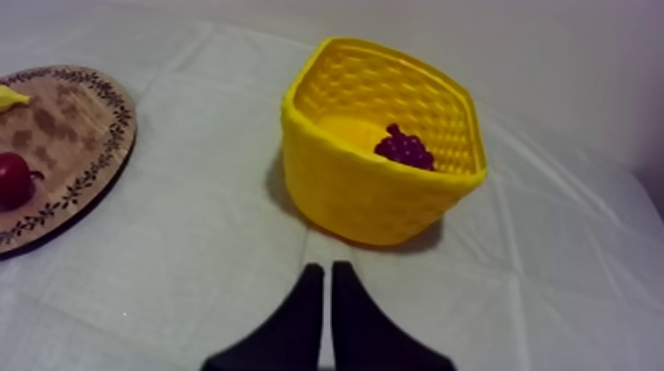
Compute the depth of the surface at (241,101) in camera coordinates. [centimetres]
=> ~44.8 centimetres.
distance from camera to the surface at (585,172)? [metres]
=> ~0.600 metres.
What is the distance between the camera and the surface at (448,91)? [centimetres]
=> ~42.8 centimetres.
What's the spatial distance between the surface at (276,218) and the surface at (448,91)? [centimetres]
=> ~24.6 centimetres.
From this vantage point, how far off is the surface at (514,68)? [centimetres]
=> ~60.7 centimetres.
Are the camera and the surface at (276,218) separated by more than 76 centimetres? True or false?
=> False.
